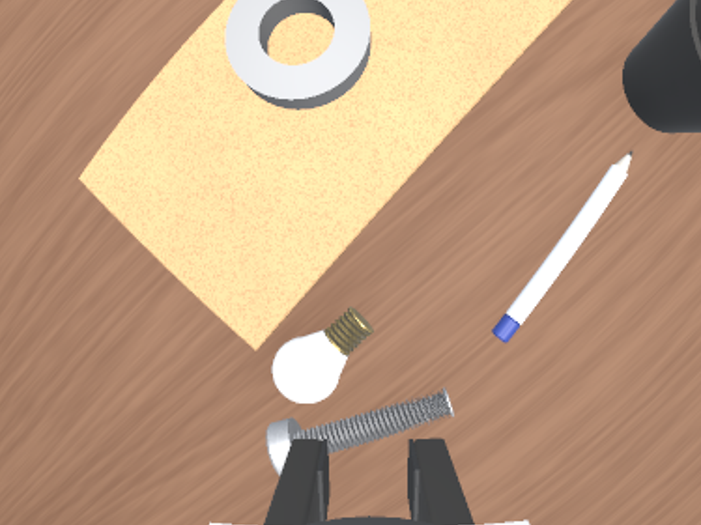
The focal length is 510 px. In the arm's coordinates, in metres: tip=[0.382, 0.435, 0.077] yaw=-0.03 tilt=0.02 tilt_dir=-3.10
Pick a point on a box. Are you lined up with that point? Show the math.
Box: pixel (331, 165)
Spot straight below the gripper: (372, 372)
Gap right in the picture ~ -0.017 m
Gap up in the picture ~ 0.100 m
Picture right, in the arm's axes = (cos(yaw), sin(yaw)) = (cos(-0.03), sin(-0.03)) = (1.000, -0.030)
Picture up, in the arm's axes = (-sin(yaw), cos(yaw)) = (0.030, 1.000)
Move = gap right * picture right + gap up * picture up = -0.017 * (1.000, -0.030) + 0.100 * (0.030, 1.000) = (-0.014, 0.101) m
New position = tip + move = (0.382, 0.435) + (-0.014, 0.101) = (0.368, 0.536) m
Length of the move = sqrt((-0.014)**2 + 0.101**2) = 0.102 m
Lined up (within 0.02 m)? 0.102 >= 0.02, so no
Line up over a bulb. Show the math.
Bulb: pixel (318, 359)
Spot straight below the gripper: (372, 372)
Gap right in the picture ~ -0.023 m
Gap up in the picture ~ 0.014 m
Picture right, in the arm's axes = (cos(yaw), sin(yaw)) = (cos(-0.03), sin(-0.03)) = (1.000, -0.030)
Picture up, in the arm's axes = (-sin(yaw), cos(yaw)) = (0.030, 1.000)
Move = gap right * picture right + gap up * picture up = -0.023 * (1.000, -0.030) + 0.014 * (0.030, 1.000) = (-0.023, 0.015) m
New position = tip + move = (0.382, 0.435) + (-0.023, 0.015) = (0.359, 0.450) m
Length of the move = sqrt((-0.023)**2 + 0.015**2) = 0.027 m
Lined up before the move (within 0.02 m)? 0.027 >= 0.02, so no
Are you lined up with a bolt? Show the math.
Bolt: pixel (357, 426)
Spot straight below the gripper: (372, 372)
Gap right in the picture ~ -0.006 m
Gap up in the picture ~ -0.022 m
Picture right, in the arm's axes = (cos(yaw), sin(yaw)) = (cos(-0.03), sin(-0.03)) = (1.000, -0.030)
Picture up, in the arm's axes = (-sin(yaw), cos(yaw)) = (0.030, 1.000)
Move = gap right * picture right + gap up * picture up = -0.006 * (1.000, -0.030) + (-0.022) * (0.030, 1.000) = (-0.007, -0.022) m
New position = tip + move = (0.382, 0.435) + (-0.007, -0.022) = (0.375, 0.413) m
Length of the move = sqrt((-0.007)**2 + (-0.022)**2) = 0.023 m
Lined up (within 0.02 m)? 0.023 >= 0.02, so no
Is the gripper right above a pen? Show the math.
Pen: pixel (563, 251)
Spot straight below the gripper: (372, 372)
Gap right in the picture ~ 0.094 m
Gap up in the picture ~ 0.062 m
Picture right, in the arm's axes = (cos(yaw), sin(yaw)) = (cos(-0.03), sin(-0.03)) = (1.000, -0.030)
Picture up, in the arm's axes = (-sin(yaw), cos(yaw)) = (0.030, 1.000)
Move = gap right * picture right + gap up * picture up = 0.094 * (1.000, -0.030) + 0.062 * (0.030, 1.000) = (0.096, 0.059) m
New position = tip + move = (0.382, 0.435) + (0.096, 0.059) = (0.478, 0.494) m
Length of the move = sqrt(0.096**2 + 0.059**2) = 0.113 m
Lined up (within 0.02 m)? 0.113 >= 0.02, so no
